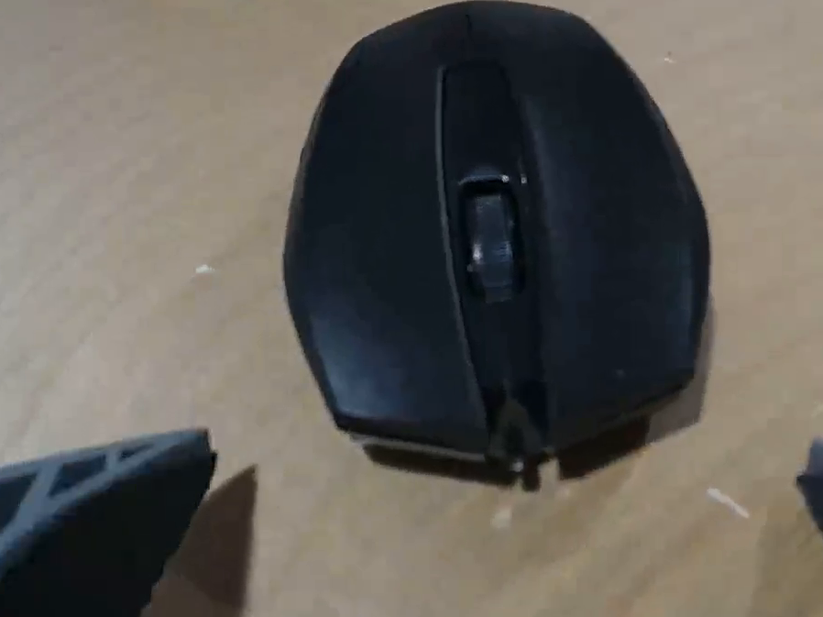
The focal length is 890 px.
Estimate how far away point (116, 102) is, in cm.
22.2
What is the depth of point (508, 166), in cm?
12.8
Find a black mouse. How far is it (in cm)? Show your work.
Location: (497, 258)
Opposite edges: (294, 319), (678, 149)
Apparent span = √((678 - 294)² + (319 - 149)²) = 420 px
True span ≈ 6.1 cm
Distance from the camera = focal length × true span / apparent span = 890 × 6.1 / 420 = 12.9 cm
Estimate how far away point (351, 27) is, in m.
0.244
